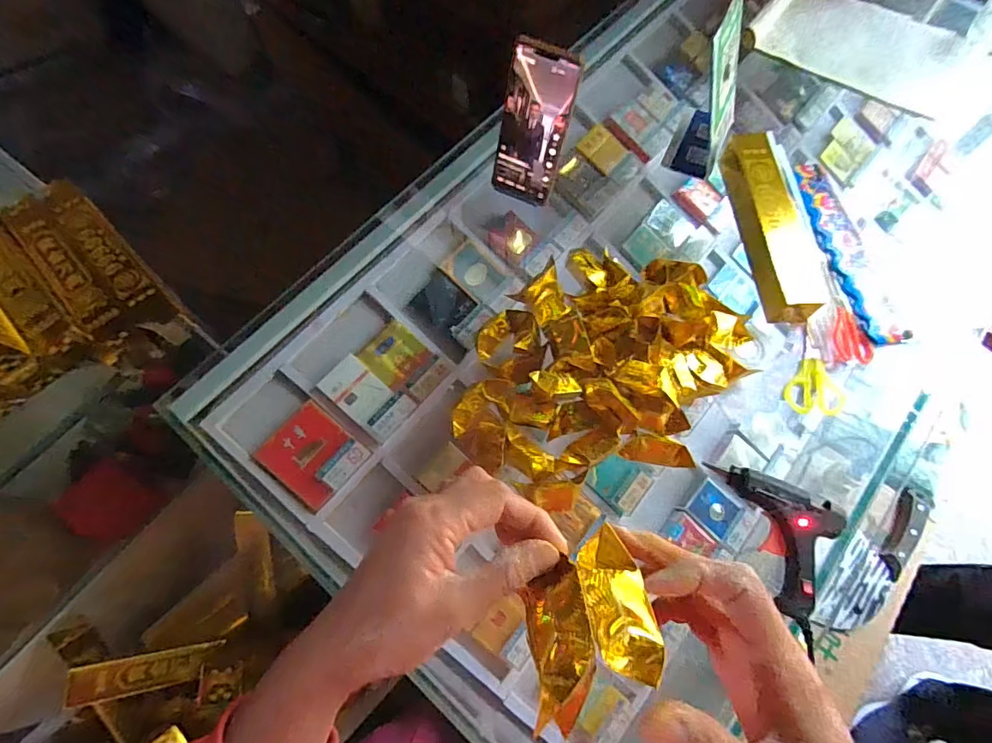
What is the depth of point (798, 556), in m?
0.430
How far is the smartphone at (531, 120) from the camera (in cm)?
54.4
